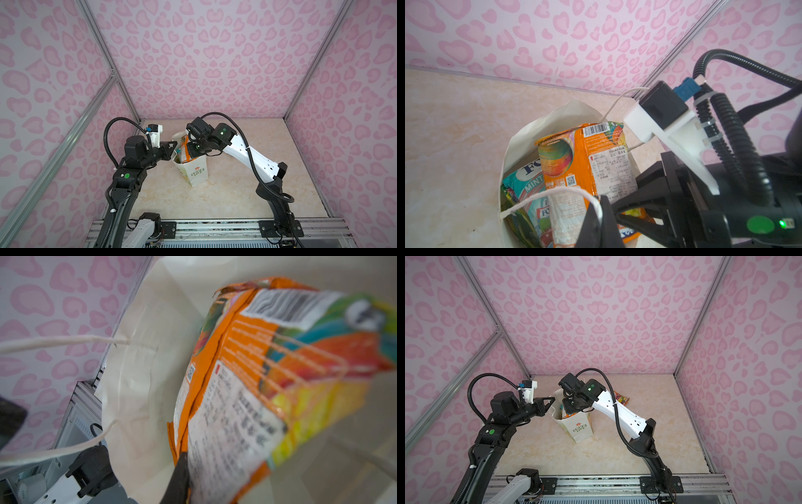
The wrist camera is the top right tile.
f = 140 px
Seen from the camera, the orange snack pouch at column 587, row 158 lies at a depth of 0.176 m.
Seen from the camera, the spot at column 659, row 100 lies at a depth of 0.108 m.
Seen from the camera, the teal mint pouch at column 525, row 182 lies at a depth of 0.208 m.
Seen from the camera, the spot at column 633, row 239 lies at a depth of 0.165 m.
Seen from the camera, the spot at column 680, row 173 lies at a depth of 0.132 m.
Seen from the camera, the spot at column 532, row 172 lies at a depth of 0.212 m.
